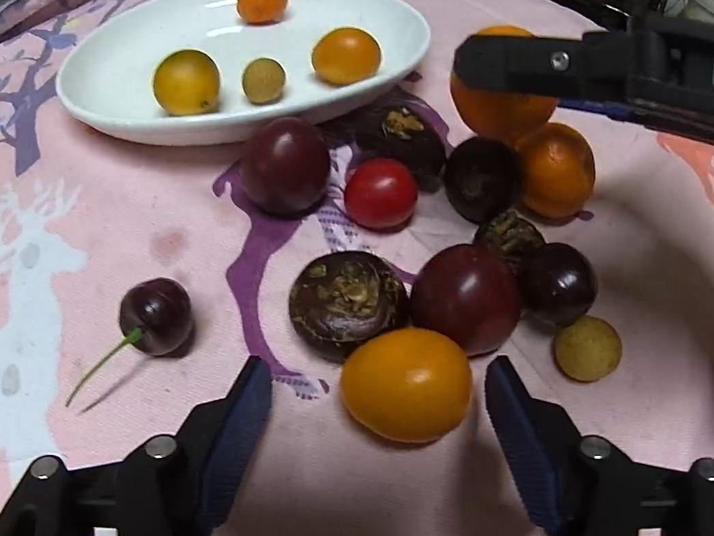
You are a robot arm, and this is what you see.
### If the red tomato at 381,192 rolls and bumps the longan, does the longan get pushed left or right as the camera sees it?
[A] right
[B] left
A

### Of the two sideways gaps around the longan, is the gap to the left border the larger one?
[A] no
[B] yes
B

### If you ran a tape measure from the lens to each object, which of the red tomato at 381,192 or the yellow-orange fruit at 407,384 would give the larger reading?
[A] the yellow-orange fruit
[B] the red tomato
B

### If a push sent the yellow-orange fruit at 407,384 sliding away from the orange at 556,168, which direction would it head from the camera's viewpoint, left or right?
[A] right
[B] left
B

